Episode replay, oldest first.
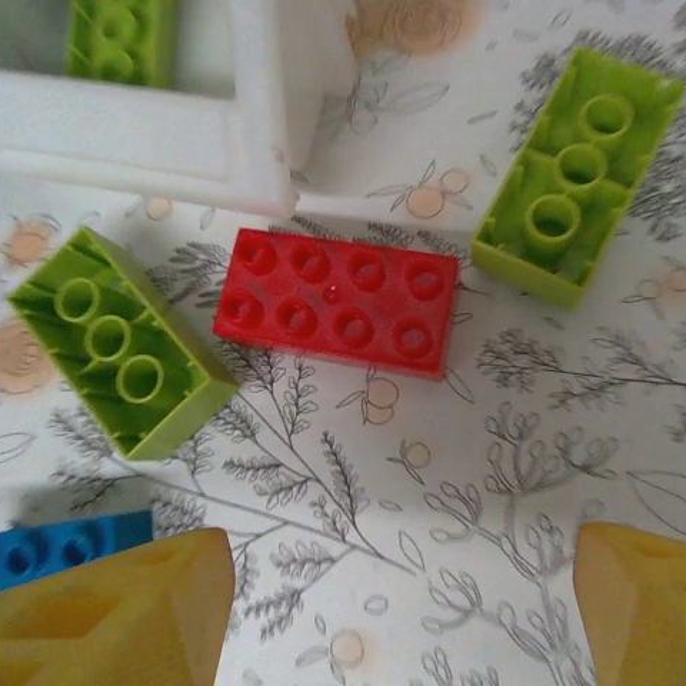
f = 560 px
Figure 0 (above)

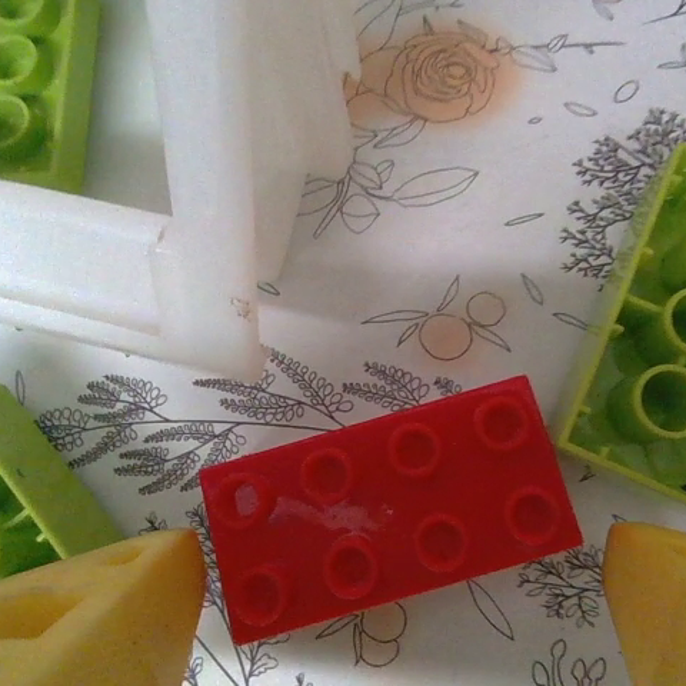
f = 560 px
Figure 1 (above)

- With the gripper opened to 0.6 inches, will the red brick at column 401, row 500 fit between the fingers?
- No.
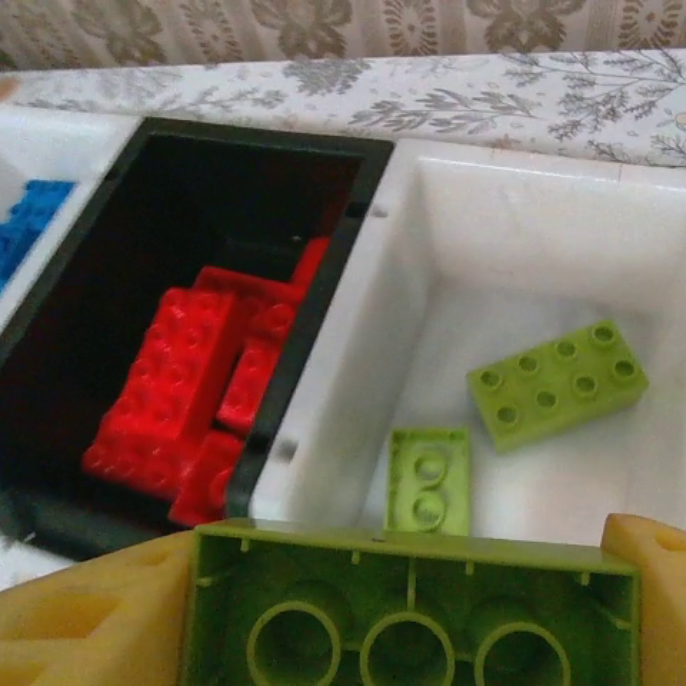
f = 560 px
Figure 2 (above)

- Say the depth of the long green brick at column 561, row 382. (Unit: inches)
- 8.5 inches.
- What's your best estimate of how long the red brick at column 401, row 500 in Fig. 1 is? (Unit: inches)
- 2.2 inches.
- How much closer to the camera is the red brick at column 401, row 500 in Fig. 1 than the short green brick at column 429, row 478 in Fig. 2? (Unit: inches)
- 5.1 inches.
